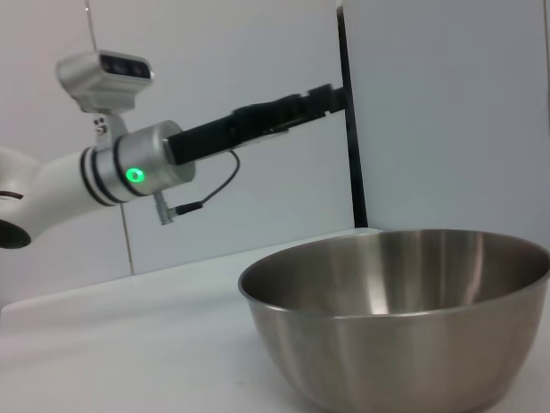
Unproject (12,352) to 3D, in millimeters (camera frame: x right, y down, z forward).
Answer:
(-273, 152, 572)

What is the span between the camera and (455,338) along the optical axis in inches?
11.87

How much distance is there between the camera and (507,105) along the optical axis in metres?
0.64

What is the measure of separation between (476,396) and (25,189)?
0.41 metres

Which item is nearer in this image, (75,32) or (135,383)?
(135,383)

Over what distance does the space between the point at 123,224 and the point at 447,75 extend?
1.656ft

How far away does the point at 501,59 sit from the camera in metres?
0.64

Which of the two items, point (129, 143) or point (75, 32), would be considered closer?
point (129, 143)

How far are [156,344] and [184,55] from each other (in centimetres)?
44.9

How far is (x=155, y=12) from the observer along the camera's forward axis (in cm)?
78.3

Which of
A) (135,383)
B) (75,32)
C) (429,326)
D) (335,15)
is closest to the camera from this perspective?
(429,326)

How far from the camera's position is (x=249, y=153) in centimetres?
87.5

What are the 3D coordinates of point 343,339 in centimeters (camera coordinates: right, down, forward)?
(3.9, 7.6, 31.0)

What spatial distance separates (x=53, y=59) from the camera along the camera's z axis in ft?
2.42

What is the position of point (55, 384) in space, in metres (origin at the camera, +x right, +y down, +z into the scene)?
(-0.192, 0.155, 0.480)

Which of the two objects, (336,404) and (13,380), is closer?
(336,404)

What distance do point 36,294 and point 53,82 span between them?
0.30 m

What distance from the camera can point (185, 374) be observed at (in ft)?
1.54

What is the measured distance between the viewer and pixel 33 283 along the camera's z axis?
771 millimetres

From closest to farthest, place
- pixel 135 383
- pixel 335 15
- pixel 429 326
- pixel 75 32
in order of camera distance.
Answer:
pixel 429 326
pixel 135 383
pixel 75 32
pixel 335 15

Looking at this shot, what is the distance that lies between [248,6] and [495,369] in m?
0.68

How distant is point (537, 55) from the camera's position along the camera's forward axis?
1.941 ft

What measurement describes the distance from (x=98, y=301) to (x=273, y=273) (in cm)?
35.5
